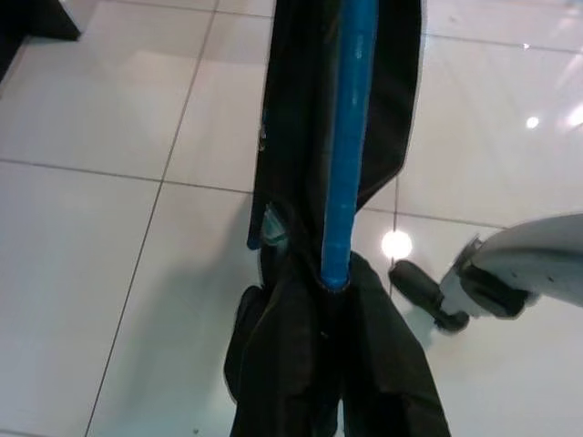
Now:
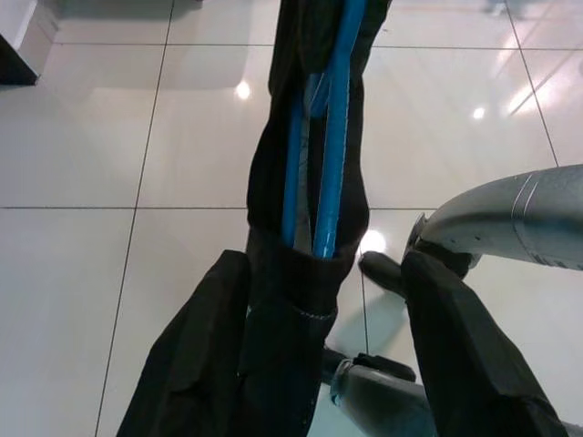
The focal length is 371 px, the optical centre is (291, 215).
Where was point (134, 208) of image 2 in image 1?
[160, 182]
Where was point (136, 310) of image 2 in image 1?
[149, 287]
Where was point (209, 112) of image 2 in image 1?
[250, 89]
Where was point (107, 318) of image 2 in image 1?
[120, 291]
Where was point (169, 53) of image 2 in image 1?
[217, 21]
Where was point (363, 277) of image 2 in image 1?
[392, 287]
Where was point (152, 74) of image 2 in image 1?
[196, 42]
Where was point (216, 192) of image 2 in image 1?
[246, 175]
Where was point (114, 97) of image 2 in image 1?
[154, 63]
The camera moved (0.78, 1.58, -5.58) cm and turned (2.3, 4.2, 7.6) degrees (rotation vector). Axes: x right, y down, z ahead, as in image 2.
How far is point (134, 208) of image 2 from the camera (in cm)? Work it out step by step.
Same point in image 1: (160, 182)
Lens distortion: small
Corrected for the turn = (160, 182) rotated by (-2.3, -4.2, -7.6) degrees = (127, 216)
Disparity in y = 216 − 208 = 8 px, too small to triangulate
Estimated depth ≈ 86.2 cm
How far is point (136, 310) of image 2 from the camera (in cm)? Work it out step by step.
Same point in image 1: (149, 287)
Lens distortion: small
Corrected for the turn = (149, 287) rotated by (-2.3, -4.2, -7.6) degrees = (128, 326)
Disparity in y = 326 − 310 = 16 px
Pixels from centre = 326 − 215 = 111 px
Depth = (focal length × move down − pixels from centre × move ahead) / disparity = (371 × 1.58 − 111 × (-5.58)) / 16 = (586.18 − (-619.38)) / 16 = 1205.56 / 16 = 75.3 cm
